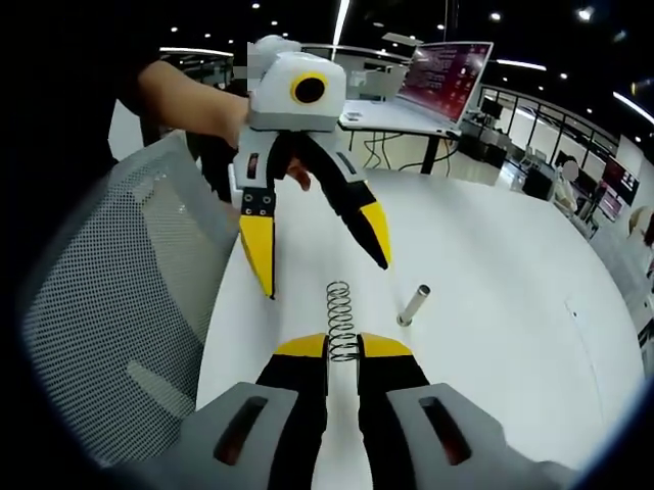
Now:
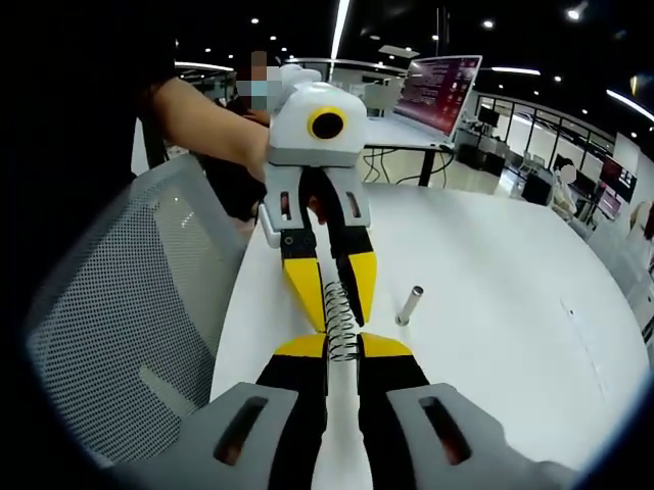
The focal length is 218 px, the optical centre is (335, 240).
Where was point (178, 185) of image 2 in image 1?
[162, 169]
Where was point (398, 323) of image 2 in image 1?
[399, 323]
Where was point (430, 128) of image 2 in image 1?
[436, 114]
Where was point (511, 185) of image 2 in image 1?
[511, 178]
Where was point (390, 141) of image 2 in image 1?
[392, 124]
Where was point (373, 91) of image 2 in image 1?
[375, 78]
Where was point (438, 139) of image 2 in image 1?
[445, 125]
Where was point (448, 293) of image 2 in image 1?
[451, 288]
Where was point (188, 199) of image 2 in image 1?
[173, 185]
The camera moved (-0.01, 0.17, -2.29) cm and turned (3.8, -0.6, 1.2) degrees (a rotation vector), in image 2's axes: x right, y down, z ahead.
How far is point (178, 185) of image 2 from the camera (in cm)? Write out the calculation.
Match in image 1: (162, 169)
Lens distortion: too large to triangulate
Depth: about 21.3 cm
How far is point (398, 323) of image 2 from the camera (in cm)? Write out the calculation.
Match in image 1: (399, 323)
Lens distortion: too large to triangulate
Depth: about 23.4 cm
